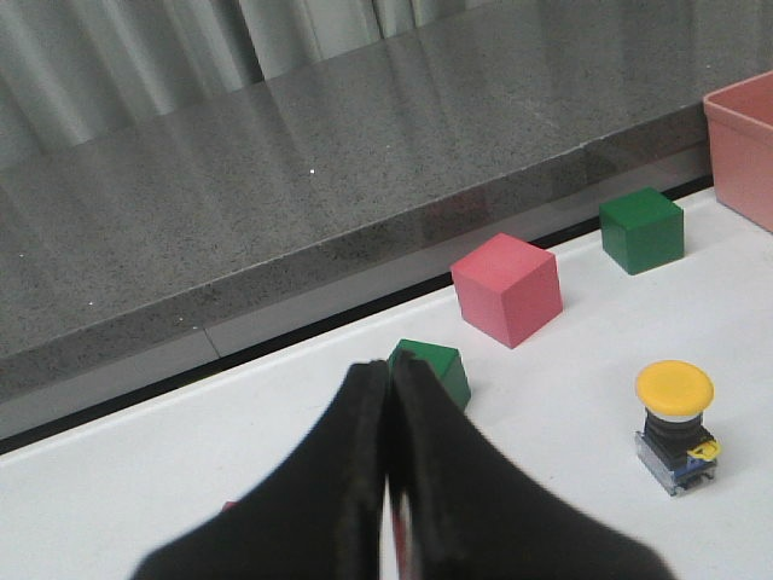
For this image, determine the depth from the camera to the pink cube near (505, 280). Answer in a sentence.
The camera is 457 mm from the pink cube near (505, 280).
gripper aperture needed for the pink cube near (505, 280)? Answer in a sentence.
I'd put it at 94 mm.
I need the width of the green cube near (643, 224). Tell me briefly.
69 mm
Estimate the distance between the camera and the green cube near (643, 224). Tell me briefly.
About 484 mm.
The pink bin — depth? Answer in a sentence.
I'd estimate 519 mm.
